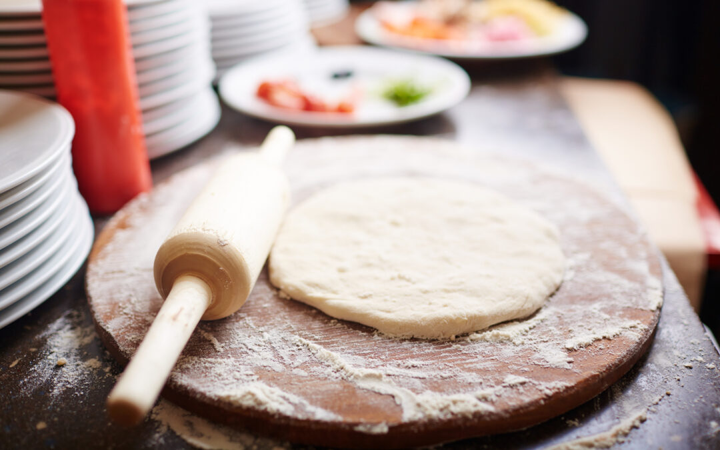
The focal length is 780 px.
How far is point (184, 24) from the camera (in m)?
0.77
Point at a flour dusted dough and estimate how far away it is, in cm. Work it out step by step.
Pixel: (416, 257)
Edges: (273, 249), (563, 263)
Size in pixels = √((563 − 273)² + (263 − 249)²) = 290 px
Real size ≈ 23.4 cm
Depth = focal length × real size ÷ size in pixels = 780 × 23.4 ÷ 290 = 62.9 cm
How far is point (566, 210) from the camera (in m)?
0.71
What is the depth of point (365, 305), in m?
0.57
